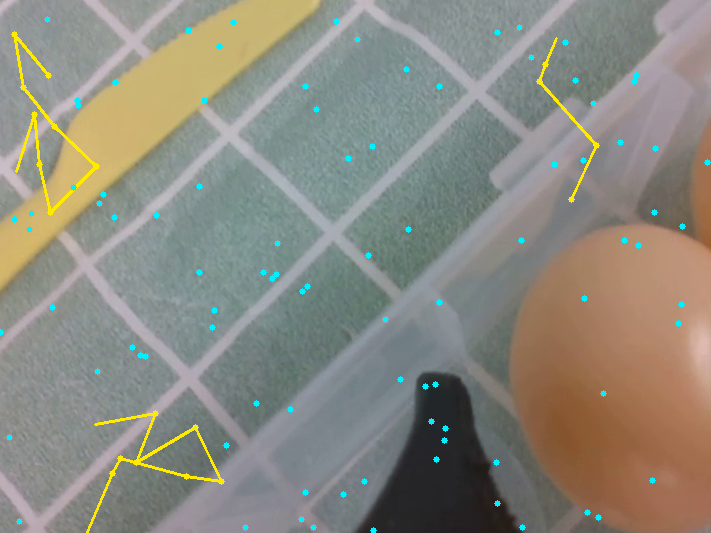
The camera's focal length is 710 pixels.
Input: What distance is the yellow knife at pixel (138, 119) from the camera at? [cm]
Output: 20.4 cm
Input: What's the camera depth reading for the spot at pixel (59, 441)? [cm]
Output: 18.5 cm
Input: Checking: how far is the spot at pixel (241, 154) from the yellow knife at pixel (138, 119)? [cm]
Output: 3.4 cm
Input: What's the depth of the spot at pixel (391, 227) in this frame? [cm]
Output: 18.0 cm
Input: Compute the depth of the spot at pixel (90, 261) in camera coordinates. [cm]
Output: 19.5 cm
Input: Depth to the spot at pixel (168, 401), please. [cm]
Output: 18.0 cm
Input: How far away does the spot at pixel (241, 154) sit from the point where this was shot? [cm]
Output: 19.5 cm
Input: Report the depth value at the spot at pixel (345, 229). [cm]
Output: 18.2 cm
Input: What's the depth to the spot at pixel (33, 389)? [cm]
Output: 19.0 cm
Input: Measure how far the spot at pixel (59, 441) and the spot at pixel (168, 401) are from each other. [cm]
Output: 3.2 cm
